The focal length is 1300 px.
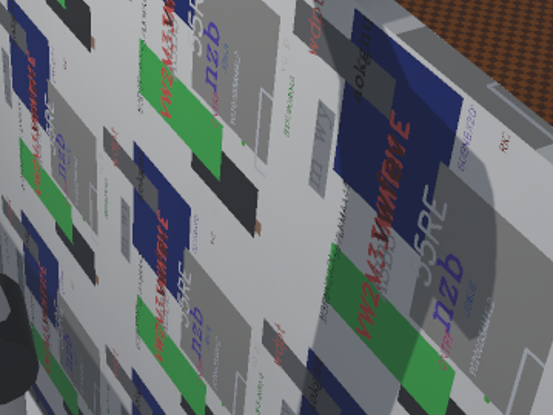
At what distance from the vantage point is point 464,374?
2.341ft

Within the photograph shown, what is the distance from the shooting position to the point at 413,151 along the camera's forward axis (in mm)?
695

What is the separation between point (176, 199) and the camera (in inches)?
38.96

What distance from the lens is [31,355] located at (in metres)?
0.808
